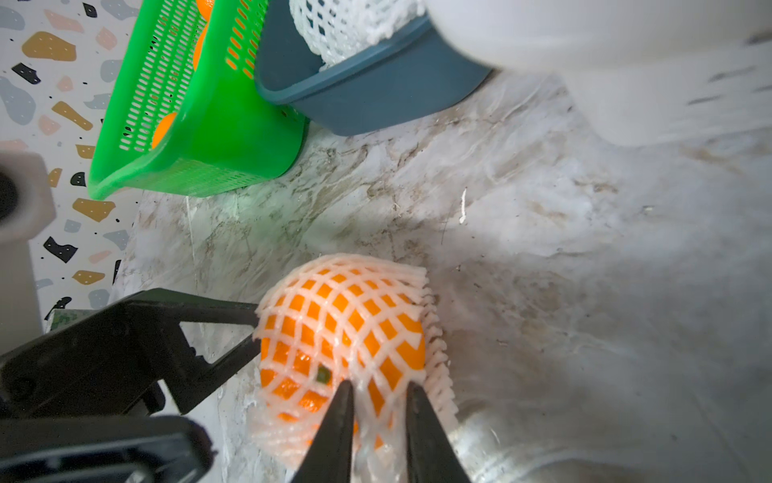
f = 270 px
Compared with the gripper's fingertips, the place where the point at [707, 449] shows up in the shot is lower.
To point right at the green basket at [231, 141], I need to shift 109 mm left and 60 mm up.
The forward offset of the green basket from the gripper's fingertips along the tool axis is 140 mm.
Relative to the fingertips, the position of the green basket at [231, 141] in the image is higher.
